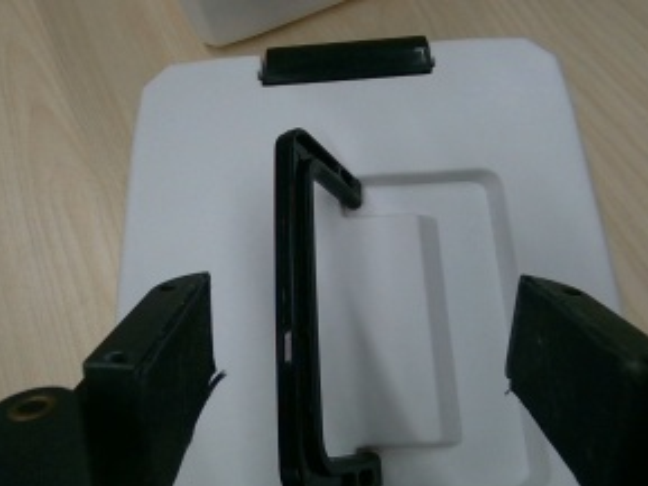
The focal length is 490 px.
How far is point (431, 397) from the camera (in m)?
0.159
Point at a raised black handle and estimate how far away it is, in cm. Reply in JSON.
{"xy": [292, 314], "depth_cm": 12.6}
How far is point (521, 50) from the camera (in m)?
0.195
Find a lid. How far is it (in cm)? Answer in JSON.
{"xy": [512, 135], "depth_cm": 18.4}
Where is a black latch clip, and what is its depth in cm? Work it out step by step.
Location: (346, 59)
Opposite edges: (262, 67), (430, 54)
Apparent size = sqrt((430 - 262)**2 + (67 - 54)**2) = 169 px
Real size ~ 6.8 cm
Depth = focal length * real size / apparent size = 490 * 6.8 / 169 = 19.7 cm
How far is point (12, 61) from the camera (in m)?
0.246
